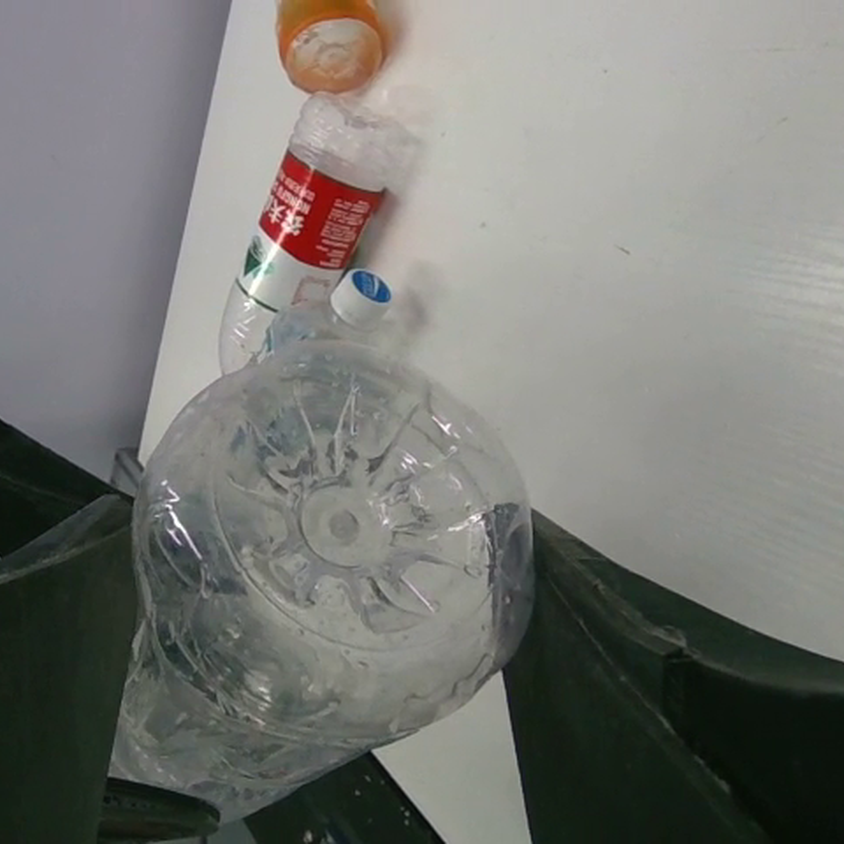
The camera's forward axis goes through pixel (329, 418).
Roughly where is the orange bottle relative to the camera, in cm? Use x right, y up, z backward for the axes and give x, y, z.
(0.2, 22.9, -45.2)
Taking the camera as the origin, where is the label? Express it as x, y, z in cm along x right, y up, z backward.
(-0.7, 12.2, -44.5)
